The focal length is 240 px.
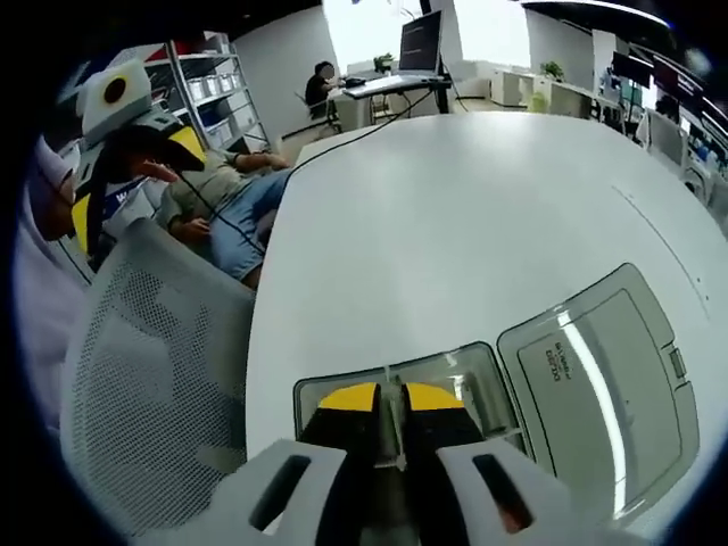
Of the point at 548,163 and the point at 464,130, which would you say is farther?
the point at 464,130

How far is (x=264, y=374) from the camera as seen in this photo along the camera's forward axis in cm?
18.0

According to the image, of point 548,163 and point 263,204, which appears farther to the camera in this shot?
point 263,204

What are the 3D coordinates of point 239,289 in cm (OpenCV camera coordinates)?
(-17.0, 1.6, 24.8)

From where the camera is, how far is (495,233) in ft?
0.77

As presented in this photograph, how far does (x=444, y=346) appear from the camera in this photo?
6.75 inches

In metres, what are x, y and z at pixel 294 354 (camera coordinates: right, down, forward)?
(-0.076, 0.067, 0.189)

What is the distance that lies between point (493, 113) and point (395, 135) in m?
0.36

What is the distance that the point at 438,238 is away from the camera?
0.24 meters

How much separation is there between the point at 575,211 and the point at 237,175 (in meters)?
1.28

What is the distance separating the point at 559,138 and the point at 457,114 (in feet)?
0.97

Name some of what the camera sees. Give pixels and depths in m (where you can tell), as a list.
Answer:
- white table (455,205): 0.275 m
- divider (391,419)
- mesh chair (148,387)
- clear compartment box (478,393)
- open lid (603,393)

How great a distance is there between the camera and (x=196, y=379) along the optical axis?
6.40 inches

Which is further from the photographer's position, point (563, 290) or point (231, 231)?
point (231, 231)

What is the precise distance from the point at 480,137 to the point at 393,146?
19.0 cm

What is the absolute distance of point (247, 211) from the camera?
86.2cm

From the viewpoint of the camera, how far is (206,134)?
1.38m

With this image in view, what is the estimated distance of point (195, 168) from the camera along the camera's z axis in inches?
4.49
